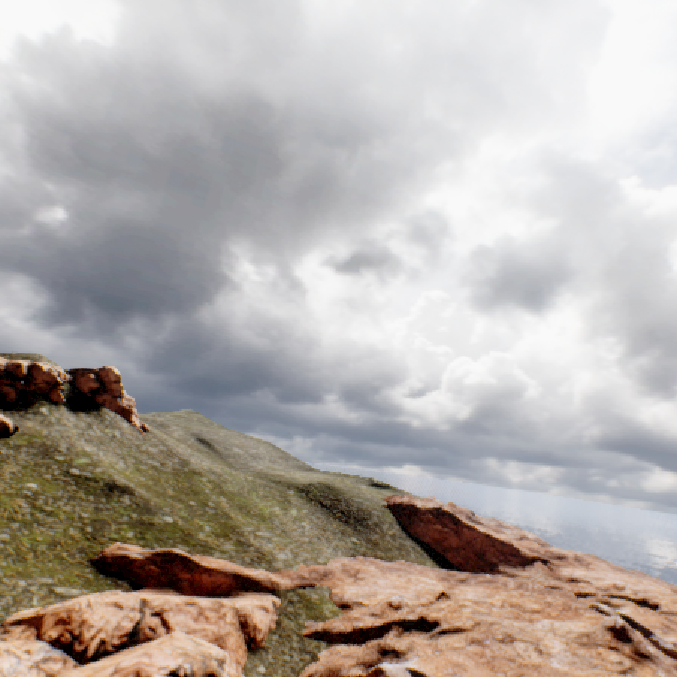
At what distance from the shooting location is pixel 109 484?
58.2m

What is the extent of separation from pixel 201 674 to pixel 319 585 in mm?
25971

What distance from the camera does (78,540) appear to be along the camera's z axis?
1864 inches

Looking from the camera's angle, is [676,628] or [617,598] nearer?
[676,628]

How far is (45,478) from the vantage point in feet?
179

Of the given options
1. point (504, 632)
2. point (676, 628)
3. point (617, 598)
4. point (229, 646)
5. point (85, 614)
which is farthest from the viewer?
point (617, 598)

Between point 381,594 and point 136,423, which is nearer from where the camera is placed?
point 381,594

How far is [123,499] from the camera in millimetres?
56553

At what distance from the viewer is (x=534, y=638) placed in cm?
4626

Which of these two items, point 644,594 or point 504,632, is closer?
point 504,632

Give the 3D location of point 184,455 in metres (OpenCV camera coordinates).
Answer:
(-24.63, 19.04, 78.25)

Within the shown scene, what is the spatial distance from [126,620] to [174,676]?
991cm

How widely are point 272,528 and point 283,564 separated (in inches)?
360

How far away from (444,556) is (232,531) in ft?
122

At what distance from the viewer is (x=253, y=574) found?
160ft

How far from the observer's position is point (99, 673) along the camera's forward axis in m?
29.8

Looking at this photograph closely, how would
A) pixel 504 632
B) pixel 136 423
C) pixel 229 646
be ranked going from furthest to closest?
pixel 136 423 > pixel 504 632 > pixel 229 646

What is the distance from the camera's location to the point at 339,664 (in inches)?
1488

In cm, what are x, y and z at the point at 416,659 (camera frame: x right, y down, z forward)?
(607, 2486, 3659)

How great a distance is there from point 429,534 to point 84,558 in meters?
53.1

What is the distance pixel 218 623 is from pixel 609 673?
32.2 m

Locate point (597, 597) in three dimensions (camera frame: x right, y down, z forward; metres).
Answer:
(34.22, 34.28, 61.65)

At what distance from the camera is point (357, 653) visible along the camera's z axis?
3846 centimetres
